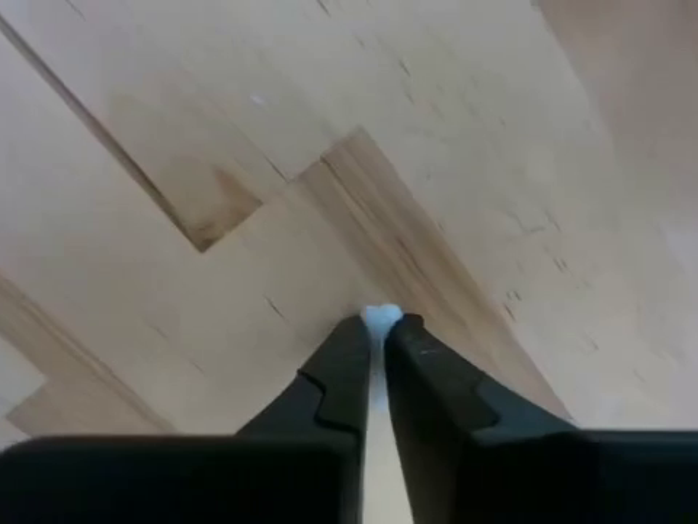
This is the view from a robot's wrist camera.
Roughly how far is the tiny white trinket at (378, 316) from the point at (255, 376) in the actual scene? No need to be exact.
Answer: 31mm
Roughly how far is the point at (103, 374) from the point at (588, 147) in the actual scene? No need to be exact.
Answer: 118mm
Roughly how far is the point at (544, 384) from the point at (21, 335) in the actual scene? No need to be exact.
Answer: 121mm
Roughly how far is the point at (666, 213) from the point at (596, 28) in the actual scene? No need to be exact.
Answer: 46mm
At what distance from the camera does the point at (544, 384) appear? No need to be exact.
Answer: 119mm
What is the depth value of the point at (103, 374)? No need to be exact.
Answer: 101mm
